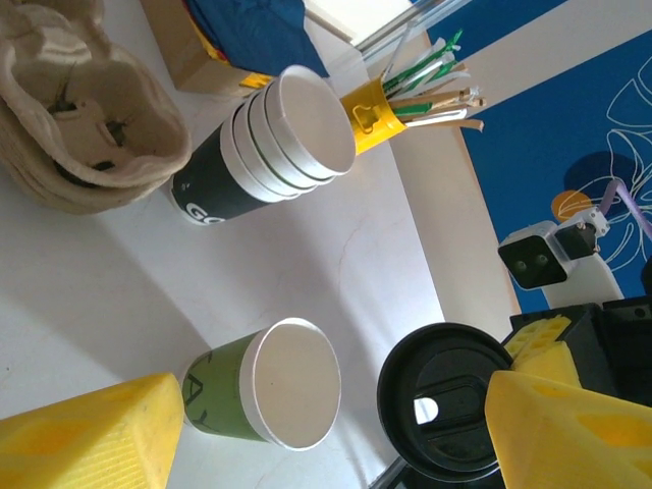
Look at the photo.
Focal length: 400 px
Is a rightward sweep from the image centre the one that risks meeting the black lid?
Yes.

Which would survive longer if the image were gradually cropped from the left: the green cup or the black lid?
The black lid.

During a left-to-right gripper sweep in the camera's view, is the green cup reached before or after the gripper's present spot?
Before.

